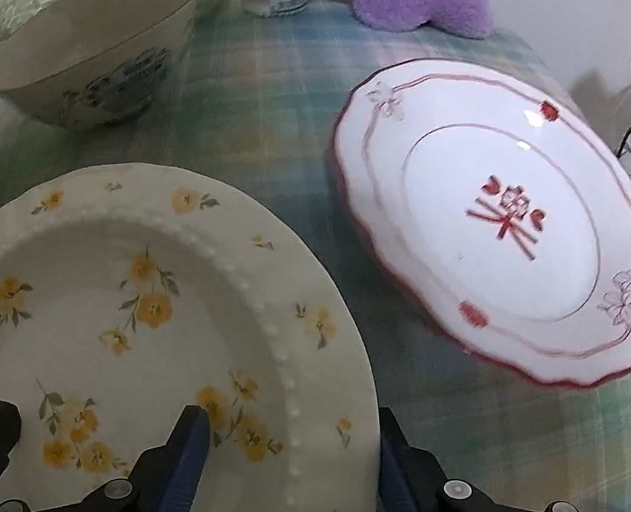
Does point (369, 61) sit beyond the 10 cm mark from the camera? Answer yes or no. yes
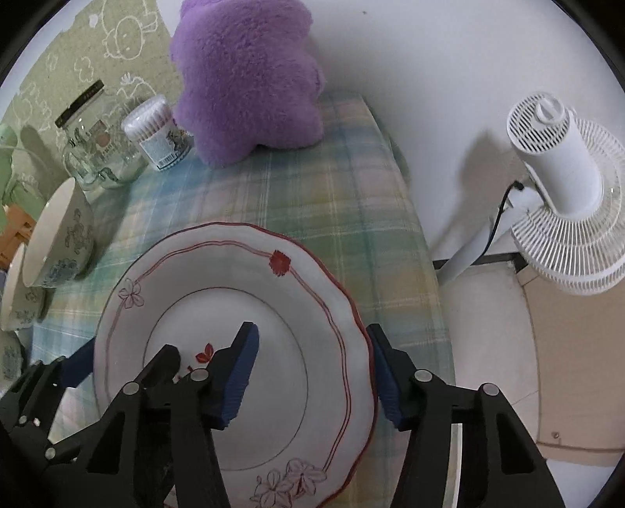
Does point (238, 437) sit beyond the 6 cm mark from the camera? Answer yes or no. yes
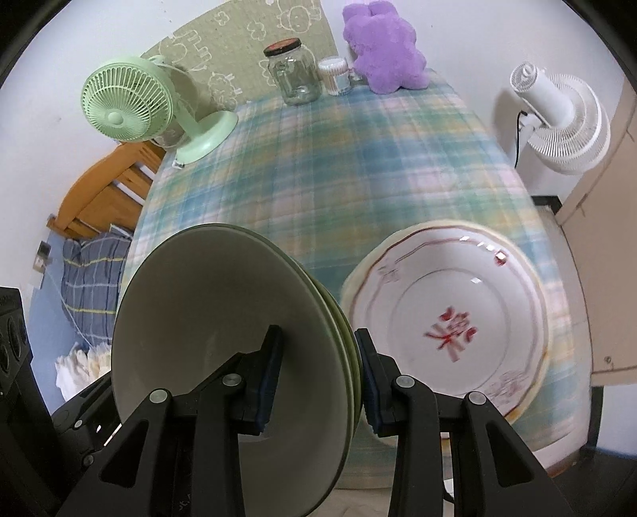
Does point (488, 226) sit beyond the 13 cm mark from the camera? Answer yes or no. yes
